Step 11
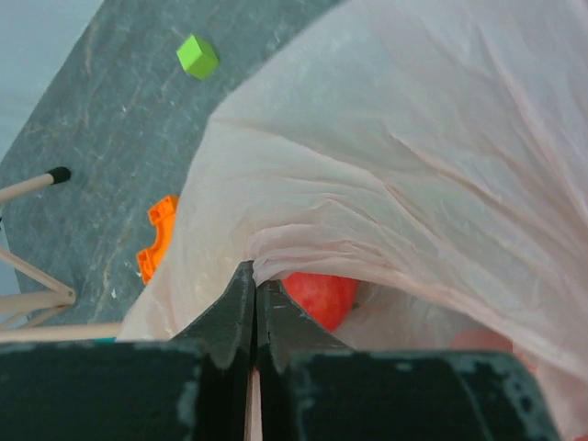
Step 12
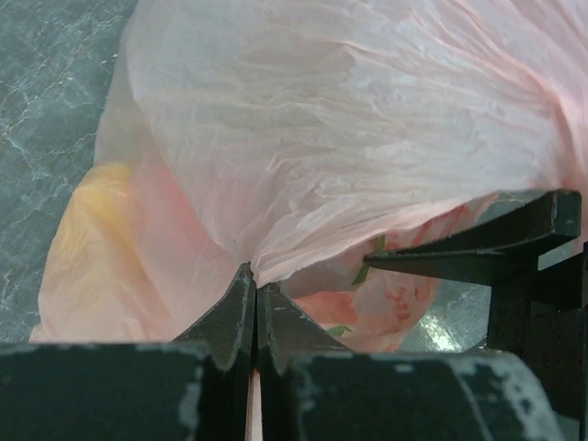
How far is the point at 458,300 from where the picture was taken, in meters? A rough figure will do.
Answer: approximately 0.33 metres
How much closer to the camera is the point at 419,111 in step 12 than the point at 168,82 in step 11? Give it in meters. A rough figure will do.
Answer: 0.23 metres
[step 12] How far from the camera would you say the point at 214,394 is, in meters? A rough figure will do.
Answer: approximately 0.04 metres
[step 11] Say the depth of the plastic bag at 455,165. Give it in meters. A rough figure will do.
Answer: approximately 0.21 metres
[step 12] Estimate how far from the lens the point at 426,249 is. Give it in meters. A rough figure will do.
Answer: approximately 0.22 metres
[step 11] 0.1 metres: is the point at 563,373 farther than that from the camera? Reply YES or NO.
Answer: YES
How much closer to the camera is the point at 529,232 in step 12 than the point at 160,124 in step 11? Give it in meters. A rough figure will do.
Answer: 0.22 metres
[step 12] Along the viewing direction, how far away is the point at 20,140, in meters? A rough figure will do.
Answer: approximately 0.30 metres
